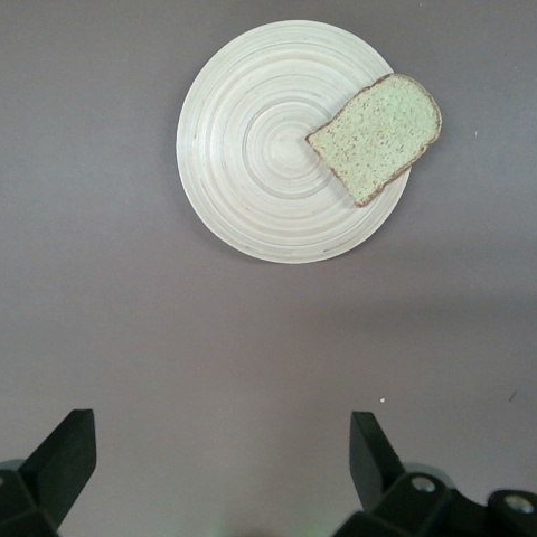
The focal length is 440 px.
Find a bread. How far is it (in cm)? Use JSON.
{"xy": [384, 129], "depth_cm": 53.0}
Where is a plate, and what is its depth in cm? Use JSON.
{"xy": [260, 187], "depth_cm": 59.4}
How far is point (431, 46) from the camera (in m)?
0.56
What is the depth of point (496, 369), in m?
0.62
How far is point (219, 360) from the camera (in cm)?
64.5
